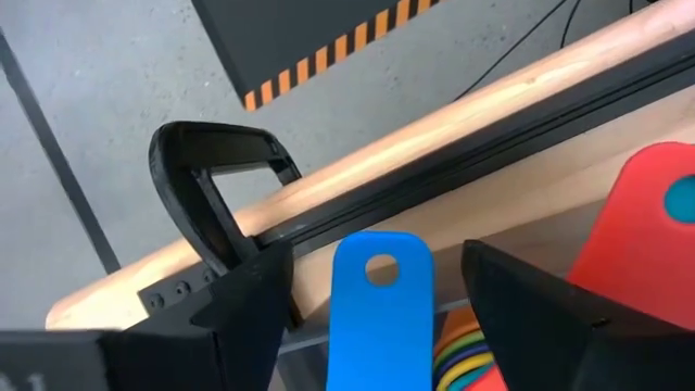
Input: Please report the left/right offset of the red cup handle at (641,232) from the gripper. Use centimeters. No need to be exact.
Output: Right by 6 centimeters
